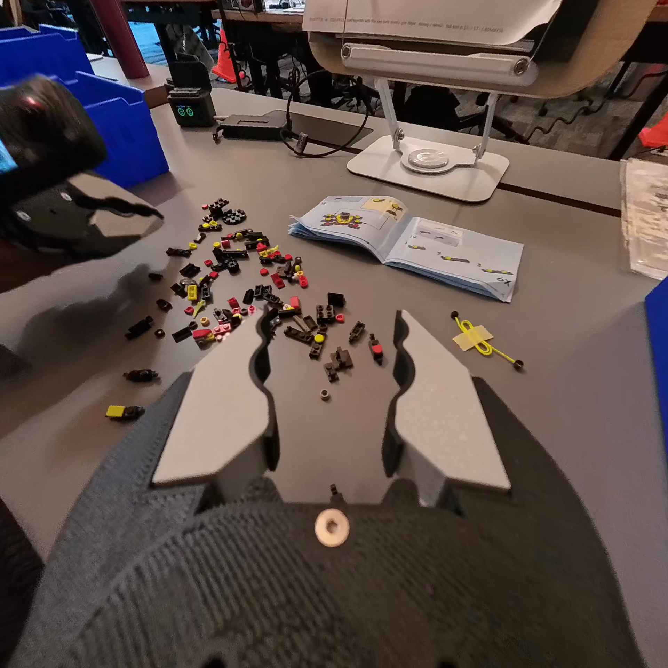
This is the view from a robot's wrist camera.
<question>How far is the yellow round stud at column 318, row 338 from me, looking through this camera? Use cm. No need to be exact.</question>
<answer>The depth is 25 cm.</answer>
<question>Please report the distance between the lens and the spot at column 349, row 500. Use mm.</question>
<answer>It's about 181 mm away.</answer>
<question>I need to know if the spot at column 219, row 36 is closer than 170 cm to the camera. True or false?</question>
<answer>false</answer>
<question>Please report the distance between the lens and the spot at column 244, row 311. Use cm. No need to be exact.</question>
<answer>Approximately 28 cm.</answer>
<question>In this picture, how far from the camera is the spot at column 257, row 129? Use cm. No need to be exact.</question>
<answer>52 cm, roughly.</answer>
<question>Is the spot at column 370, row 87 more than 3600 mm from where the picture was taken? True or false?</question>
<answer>false</answer>
